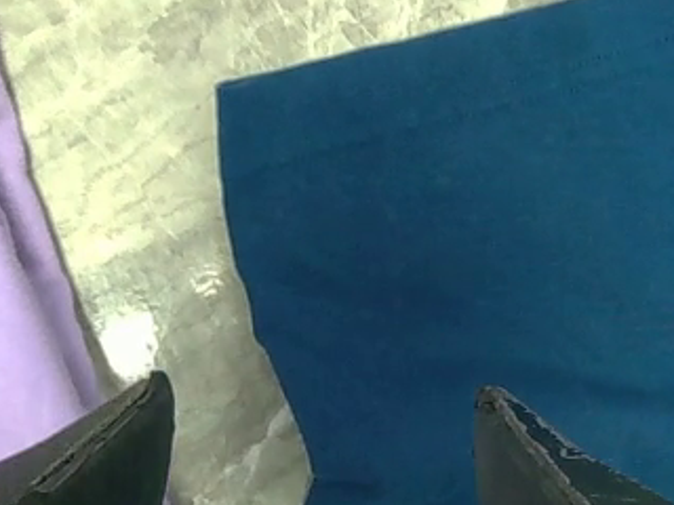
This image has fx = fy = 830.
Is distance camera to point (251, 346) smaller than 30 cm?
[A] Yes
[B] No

[A]

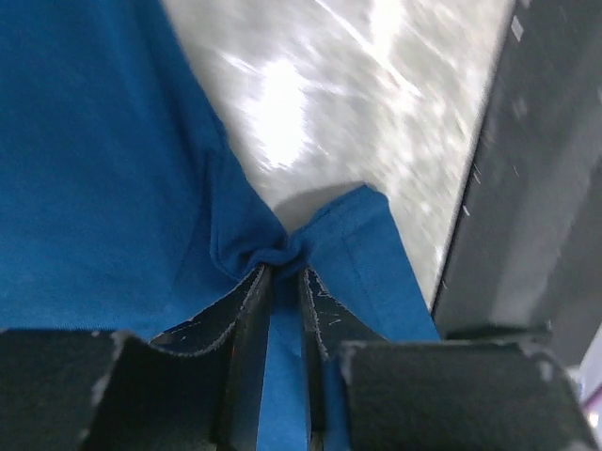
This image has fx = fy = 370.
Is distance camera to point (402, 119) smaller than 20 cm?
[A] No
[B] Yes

[B]

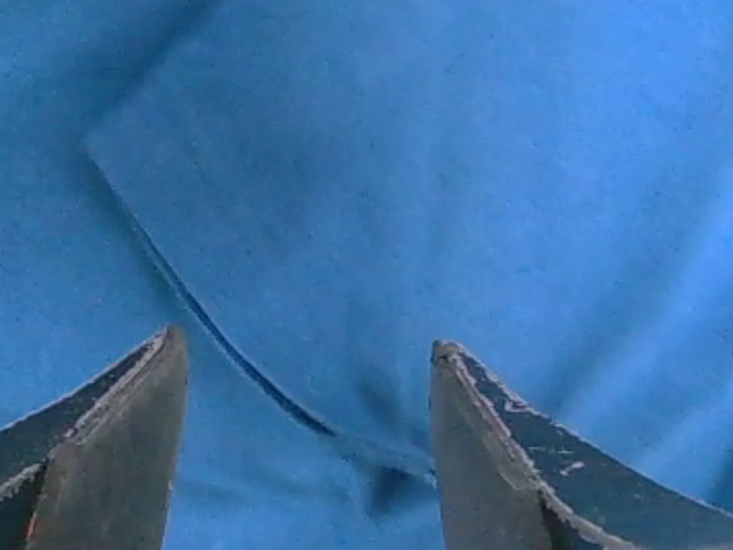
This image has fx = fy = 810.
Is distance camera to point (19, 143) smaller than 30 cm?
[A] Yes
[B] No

[A]

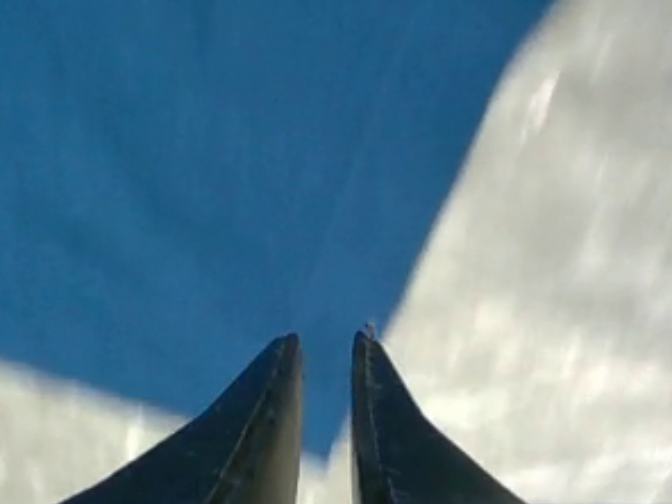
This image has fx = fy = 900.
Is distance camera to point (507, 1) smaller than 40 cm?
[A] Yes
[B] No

[A]

